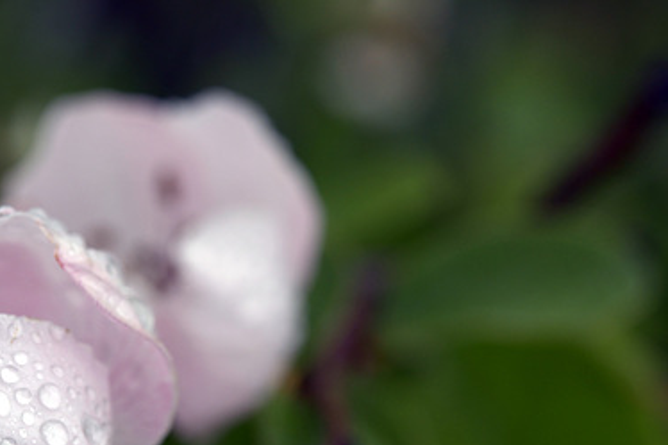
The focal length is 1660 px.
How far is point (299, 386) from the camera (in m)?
0.21
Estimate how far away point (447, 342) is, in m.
0.24
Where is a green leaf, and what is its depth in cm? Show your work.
Pixel: (515, 288)
Edge pixels: (388, 304), (643, 276)
Span in pixels = sqrt((643 - 388)**2 + (304 - 276)**2) = 257 px
Real span ~ 3.6 cm
Depth = focal length * real span / span in pixels = 1660 * 3.6 / 257 = 23.3 cm
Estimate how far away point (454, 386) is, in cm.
24.0
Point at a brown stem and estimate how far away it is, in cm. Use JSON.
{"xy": [334, 383], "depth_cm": 21.0}
